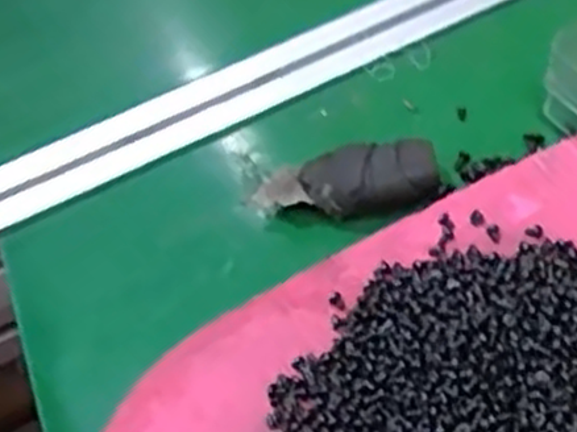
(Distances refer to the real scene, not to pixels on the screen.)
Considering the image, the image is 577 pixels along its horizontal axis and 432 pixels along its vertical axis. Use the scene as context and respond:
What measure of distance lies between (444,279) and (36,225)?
18.9 cm

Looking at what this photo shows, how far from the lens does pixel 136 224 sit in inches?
16.03

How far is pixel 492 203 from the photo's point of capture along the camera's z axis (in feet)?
1.18

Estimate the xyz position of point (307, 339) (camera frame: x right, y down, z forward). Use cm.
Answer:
(0.7, 4.4, 33.8)

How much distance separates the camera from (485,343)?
0.993 feet

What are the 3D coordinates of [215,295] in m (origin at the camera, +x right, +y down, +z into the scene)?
(-0.029, 0.032, 0.387)

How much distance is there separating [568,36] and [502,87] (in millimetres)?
43

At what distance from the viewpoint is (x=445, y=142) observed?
0.40 m

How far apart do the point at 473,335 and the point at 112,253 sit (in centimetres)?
16.6

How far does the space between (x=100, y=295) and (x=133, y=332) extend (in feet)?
0.08

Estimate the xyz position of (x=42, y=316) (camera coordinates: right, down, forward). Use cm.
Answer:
(-9.9, 4.1, 39.2)

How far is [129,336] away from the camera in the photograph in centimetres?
37.9

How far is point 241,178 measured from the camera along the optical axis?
0.41 meters

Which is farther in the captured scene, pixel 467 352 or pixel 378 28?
pixel 378 28

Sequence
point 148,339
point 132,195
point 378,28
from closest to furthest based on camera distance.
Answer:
1. point 148,339
2. point 132,195
3. point 378,28

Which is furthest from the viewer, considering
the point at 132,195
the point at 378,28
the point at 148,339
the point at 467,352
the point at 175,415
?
the point at 378,28

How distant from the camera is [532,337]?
302 mm

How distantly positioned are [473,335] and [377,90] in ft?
0.48

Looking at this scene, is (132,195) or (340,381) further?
(132,195)

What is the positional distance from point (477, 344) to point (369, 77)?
16.2 centimetres

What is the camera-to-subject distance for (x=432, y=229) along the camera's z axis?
0.35 meters

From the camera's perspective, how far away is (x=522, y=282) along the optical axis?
12.61 inches

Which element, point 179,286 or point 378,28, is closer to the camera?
point 179,286
